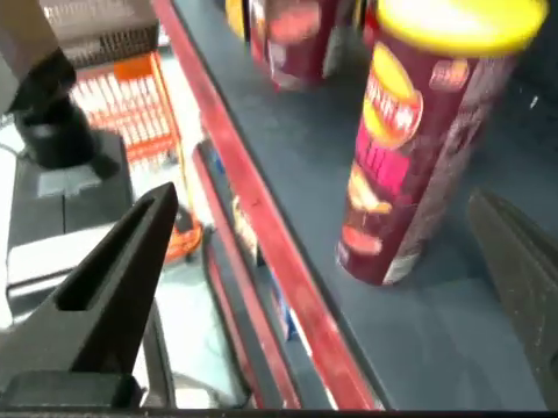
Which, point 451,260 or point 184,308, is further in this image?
point 184,308

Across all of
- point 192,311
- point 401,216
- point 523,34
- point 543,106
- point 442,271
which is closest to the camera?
point 523,34

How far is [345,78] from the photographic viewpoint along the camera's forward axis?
48.7 cm

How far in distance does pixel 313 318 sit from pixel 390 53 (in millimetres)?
209

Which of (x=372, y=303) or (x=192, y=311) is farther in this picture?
(x=192, y=311)

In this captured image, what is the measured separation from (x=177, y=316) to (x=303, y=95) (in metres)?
0.983

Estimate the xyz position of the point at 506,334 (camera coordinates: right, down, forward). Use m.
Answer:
(0.171, 0.095, 0.275)

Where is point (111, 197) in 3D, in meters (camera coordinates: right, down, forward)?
(-0.224, -0.015, 0.518)

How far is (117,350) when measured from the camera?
82 millimetres

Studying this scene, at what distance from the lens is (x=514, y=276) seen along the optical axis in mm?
94

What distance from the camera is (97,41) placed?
0.731 meters

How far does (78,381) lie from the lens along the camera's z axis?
0.206 feet

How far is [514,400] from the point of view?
24.6 centimetres

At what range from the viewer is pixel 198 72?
52.1 cm

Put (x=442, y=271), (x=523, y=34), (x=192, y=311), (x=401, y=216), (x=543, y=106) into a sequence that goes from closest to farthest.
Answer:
(x=523, y=34) → (x=401, y=216) → (x=442, y=271) → (x=543, y=106) → (x=192, y=311)

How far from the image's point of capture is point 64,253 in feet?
1.484

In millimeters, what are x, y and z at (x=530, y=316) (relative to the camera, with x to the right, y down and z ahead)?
(60, 26, 88)

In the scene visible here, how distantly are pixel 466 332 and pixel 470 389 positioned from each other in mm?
41

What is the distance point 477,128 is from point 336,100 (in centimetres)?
29.1

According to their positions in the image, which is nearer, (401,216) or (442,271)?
(401,216)

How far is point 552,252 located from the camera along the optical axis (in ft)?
0.284

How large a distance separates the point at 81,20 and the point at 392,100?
2.352 feet

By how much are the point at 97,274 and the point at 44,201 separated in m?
0.500
